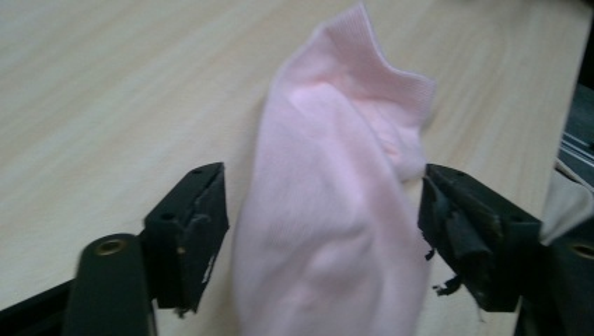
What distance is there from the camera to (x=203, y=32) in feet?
0.581

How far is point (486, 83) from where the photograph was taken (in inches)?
7.37

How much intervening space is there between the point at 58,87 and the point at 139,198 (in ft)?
0.247

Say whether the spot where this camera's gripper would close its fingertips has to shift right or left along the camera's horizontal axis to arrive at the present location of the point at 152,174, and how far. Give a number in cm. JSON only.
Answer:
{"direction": "left", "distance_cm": 7.3}

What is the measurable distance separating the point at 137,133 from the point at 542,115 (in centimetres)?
22.4

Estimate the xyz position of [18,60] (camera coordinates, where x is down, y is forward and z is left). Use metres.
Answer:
(-0.054, 0.151, 0.139)

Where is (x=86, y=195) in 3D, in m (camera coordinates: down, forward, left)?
(0.011, 0.124, 0.087)

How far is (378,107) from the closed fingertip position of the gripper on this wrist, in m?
0.069

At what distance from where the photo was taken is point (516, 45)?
0.210m

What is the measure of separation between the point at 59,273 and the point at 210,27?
0.146m

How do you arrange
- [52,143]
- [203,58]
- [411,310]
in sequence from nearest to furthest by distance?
[411,310] < [52,143] < [203,58]

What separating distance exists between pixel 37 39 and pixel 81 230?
0.114m

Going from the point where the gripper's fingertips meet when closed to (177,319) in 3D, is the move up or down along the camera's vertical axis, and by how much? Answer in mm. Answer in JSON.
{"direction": "down", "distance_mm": 43}

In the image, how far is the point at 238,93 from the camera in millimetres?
159

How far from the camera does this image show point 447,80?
184 mm

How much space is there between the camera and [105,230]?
0.388ft

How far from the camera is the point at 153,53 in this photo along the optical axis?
0.541ft

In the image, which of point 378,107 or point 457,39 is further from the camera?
point 457,39

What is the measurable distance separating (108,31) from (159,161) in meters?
0.092

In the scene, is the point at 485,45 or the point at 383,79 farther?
the point at 485,45

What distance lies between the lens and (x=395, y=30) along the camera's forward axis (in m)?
0.201

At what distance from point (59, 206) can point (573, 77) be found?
0.300 meters

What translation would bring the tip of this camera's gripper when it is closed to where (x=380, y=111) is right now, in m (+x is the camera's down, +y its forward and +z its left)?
(-0.037, 0.045, -0.034)

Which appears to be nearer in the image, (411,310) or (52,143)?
(411,310)

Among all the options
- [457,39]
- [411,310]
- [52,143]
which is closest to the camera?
[411,310]

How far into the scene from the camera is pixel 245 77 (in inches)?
6.49

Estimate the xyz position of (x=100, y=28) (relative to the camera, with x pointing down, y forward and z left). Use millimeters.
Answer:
(-78, 169, 110)
